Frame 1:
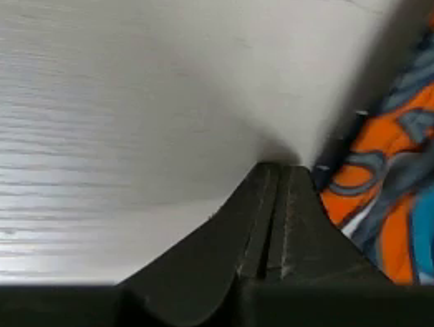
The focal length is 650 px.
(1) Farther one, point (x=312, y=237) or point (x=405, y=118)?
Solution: Point (x=405, y=118).
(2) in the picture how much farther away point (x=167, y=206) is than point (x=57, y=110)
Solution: 1.3 in.
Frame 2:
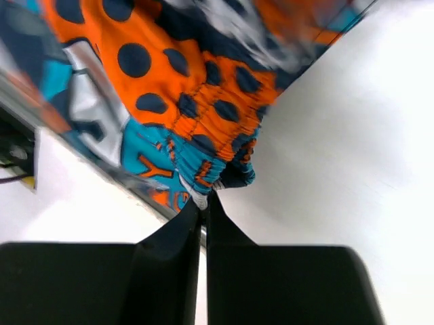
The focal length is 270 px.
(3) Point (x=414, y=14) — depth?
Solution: 5.3 in.
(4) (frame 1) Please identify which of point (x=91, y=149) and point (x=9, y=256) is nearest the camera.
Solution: Point (x=91, y=149).
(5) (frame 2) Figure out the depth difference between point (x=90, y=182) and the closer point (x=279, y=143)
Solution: 4.3 in.
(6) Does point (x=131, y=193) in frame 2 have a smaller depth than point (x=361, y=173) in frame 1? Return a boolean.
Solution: False
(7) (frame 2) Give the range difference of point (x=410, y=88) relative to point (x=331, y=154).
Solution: -1.4 in.
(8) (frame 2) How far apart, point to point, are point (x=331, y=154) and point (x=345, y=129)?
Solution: 0.8 in.
